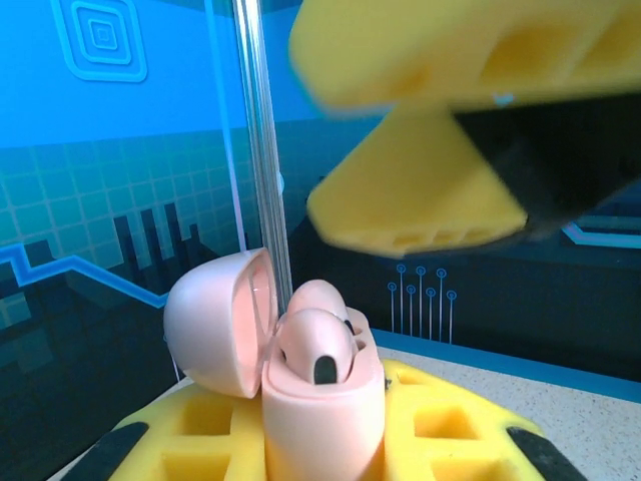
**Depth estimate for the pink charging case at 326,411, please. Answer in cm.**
5.4

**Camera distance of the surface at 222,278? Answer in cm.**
6.5

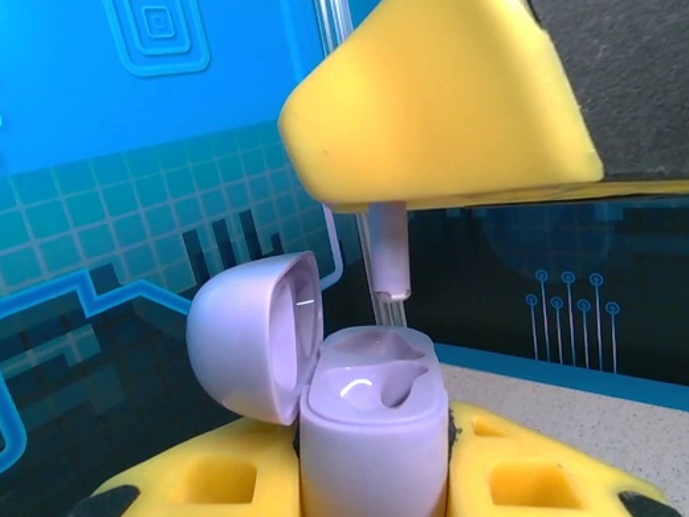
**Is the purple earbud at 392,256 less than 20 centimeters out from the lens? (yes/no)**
Yes

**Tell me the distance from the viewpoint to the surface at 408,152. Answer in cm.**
6.6

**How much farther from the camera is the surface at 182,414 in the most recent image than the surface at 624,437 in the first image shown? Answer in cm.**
16.5

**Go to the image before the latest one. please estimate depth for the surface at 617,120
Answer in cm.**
9.6

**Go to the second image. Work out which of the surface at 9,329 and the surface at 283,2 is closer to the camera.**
surface at 9,329

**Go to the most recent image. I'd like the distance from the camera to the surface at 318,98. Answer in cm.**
7.2

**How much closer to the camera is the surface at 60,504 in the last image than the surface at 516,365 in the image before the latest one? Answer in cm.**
8.8

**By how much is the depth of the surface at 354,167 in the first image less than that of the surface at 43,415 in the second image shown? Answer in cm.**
40.6

